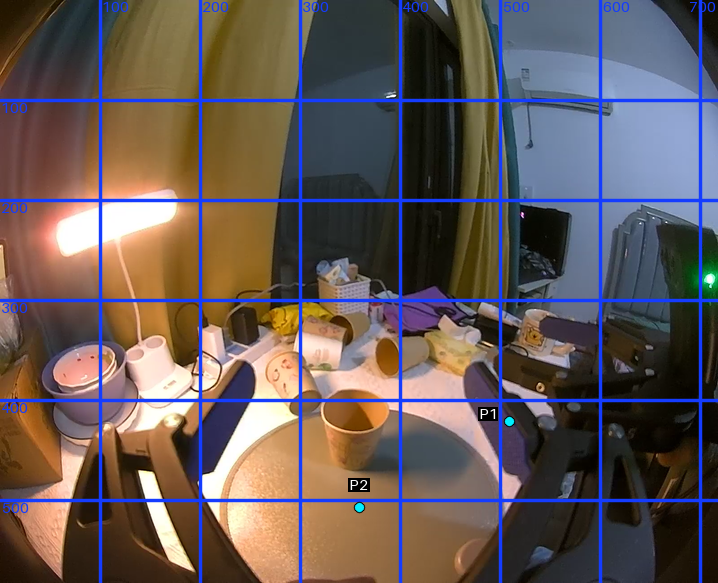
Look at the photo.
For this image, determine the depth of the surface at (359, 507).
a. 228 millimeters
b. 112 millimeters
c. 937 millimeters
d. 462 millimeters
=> a
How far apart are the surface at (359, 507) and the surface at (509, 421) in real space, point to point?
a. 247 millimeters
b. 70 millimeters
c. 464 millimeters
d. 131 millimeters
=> a
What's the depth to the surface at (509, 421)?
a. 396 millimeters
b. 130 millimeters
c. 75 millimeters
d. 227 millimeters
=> c
